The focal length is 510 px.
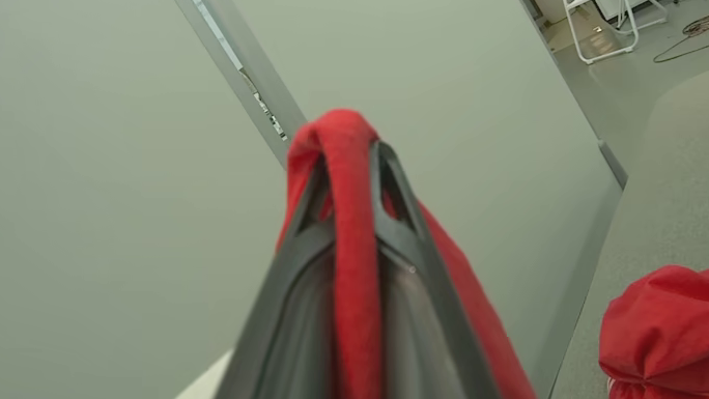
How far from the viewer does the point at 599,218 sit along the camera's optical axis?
4.445 ft

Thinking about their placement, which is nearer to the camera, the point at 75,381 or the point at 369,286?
the point at 369,286

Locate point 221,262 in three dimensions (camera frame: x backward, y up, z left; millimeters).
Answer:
(-638, -77, 164)

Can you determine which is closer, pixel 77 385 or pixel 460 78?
pixel 77 385

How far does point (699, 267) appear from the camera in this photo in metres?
0.622

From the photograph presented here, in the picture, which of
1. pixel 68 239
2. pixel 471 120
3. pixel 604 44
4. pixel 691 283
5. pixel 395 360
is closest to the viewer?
pixel 395 360

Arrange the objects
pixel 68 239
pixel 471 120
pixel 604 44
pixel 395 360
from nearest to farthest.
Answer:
pixel 395 360, pixel 68 239, pixel 471 120, pixel 604 44

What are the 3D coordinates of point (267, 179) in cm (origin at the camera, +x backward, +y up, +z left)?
(-71.2, 2.9, 12.0)

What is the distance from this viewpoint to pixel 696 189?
0.761 meters

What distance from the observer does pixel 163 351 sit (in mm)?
568

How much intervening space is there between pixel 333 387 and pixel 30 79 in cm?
59.7

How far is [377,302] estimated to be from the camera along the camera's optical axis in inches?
2.93

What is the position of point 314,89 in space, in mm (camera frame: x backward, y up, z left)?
(-811, 181, 63)

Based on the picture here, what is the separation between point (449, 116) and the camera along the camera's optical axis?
1037 millimetres

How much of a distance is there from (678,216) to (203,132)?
679 mm

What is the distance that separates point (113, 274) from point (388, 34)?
67.3 centimetres

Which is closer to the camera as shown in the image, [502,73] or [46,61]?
[46,61]

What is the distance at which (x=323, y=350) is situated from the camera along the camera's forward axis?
0.070 meters

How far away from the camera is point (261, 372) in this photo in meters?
0.064

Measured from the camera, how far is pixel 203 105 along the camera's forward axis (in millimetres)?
670

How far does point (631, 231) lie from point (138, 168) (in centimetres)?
70.6

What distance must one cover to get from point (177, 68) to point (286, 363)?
2.172 feet

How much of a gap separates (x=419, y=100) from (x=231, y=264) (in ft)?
1.716
